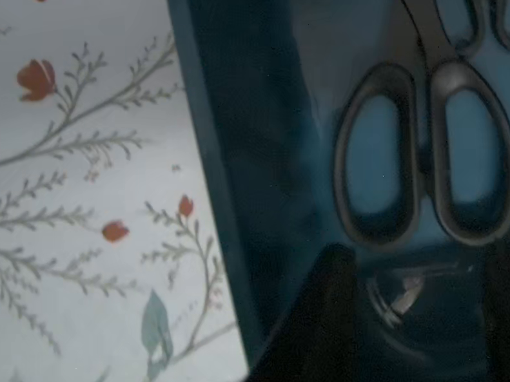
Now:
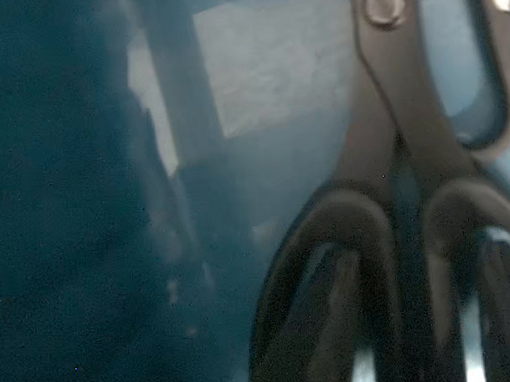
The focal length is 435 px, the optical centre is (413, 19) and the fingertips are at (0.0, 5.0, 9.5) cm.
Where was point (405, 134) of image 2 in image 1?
[422, 38]
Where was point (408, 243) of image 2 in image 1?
[422, 98]
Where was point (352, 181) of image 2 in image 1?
[392, 62]
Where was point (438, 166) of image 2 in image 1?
[440, 56]
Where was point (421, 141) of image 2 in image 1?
[431, 43]
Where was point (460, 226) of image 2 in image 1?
[452, 89]
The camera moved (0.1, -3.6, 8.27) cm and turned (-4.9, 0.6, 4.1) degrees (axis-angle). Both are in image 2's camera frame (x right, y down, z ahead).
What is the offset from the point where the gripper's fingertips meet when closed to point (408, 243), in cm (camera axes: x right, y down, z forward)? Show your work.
Match in image 1: (422, 98)
Lens distortion: small
With the camera's turn undone = (422, 98) rotated by (4.9, -0.6, -4.1) degrees = (422, 59)
Shift in y = 59 - 243 = -184 px
Pixels from centre = 59 - 19 = 40 px
Depth = (focal length × move down - pixels from centre × move ahead) / shift = (435 × (-3.6) - 40 × 8.27) / (-184) = (-1566 - 330.8) / (-184) = -1896.8 / (-184) = 10.3 cm
Right of the camera ≈ -0.1 cm
Down from the camera ≈ 5.0 cm
Offset = (right, down, depth) - fingertips = (-0.1, 5.0, 10.3) - (0.0, 5.0, 9.5) = (-0.1, 0.0, 0.8) cm
Between the fingers? maybe
